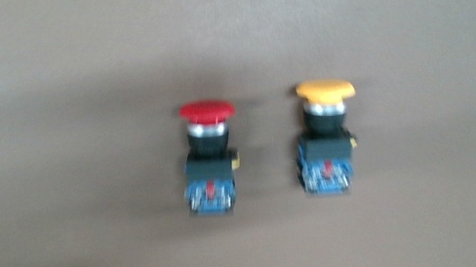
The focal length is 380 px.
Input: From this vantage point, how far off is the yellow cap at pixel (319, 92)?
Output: Approximately 25.3 cm.
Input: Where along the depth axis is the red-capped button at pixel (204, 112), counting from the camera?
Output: Approximately 25.4 cm.
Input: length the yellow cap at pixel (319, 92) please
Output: Approximately 3.7 cm.
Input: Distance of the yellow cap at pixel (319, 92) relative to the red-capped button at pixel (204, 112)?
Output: Approximately 7.8 cm.
